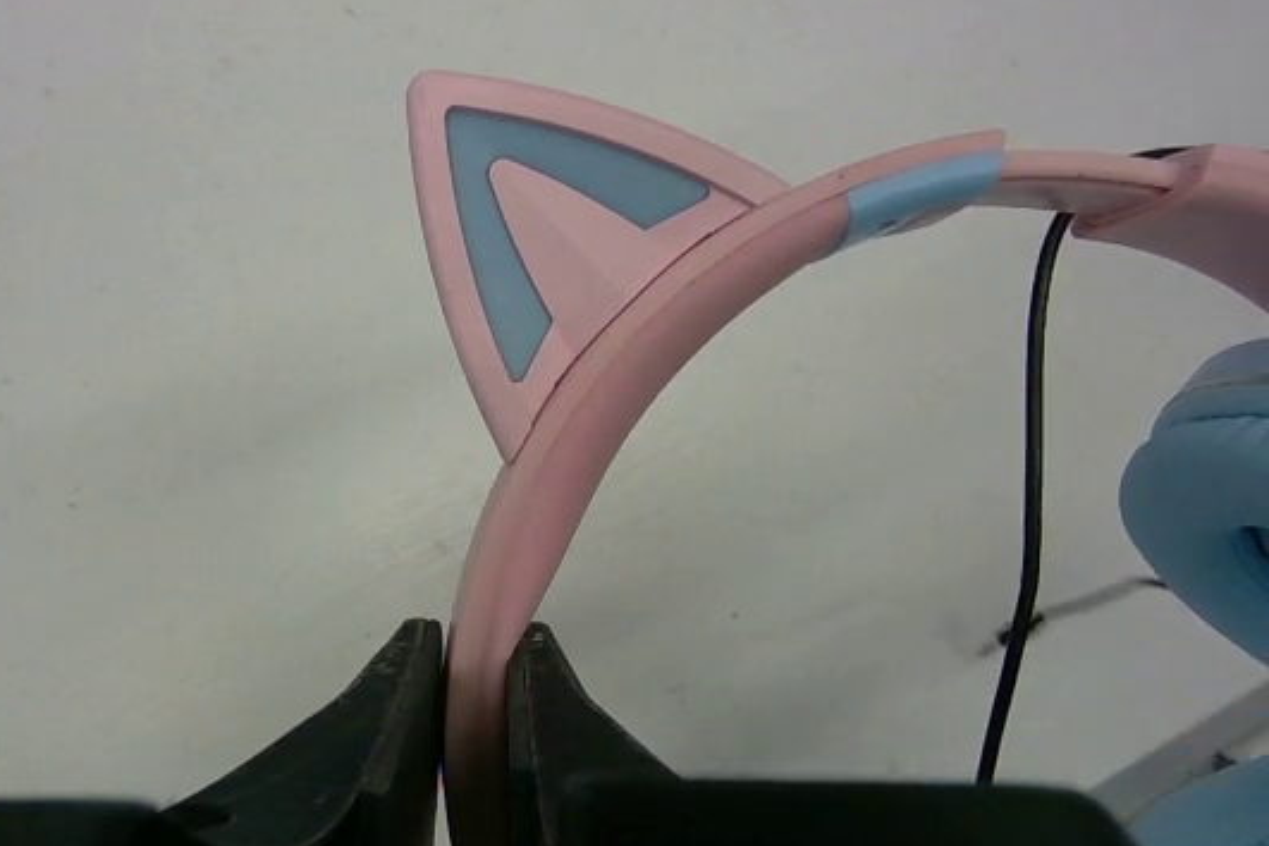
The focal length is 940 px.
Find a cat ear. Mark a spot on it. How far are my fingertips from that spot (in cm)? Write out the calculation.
Where the fingertips would meet: pixel (473, 641), depth: about 14.9 cm
Cat ear: pixel (560, 201), depth: about 11.8 cm
Ahead = object depth - fingertip depth = 11.8 - 14.9 = -3.1 cm
Right of the fingertips: about 1.2 cm
Down from the fingertips: about -5.9 cm
Straight-line distance = sqrt(ahead^2 + right^2 + down^2) = sqrt((-3.1)^2 + 1.2^2 + (-5.9)^2) = 6.8 cm
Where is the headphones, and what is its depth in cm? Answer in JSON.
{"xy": [596, 240], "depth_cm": 11.8}
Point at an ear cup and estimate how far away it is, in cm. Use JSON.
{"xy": [1198, 479], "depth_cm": 15.5}
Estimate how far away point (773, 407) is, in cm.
39.5
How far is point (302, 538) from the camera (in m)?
0.368
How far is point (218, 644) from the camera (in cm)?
35.9
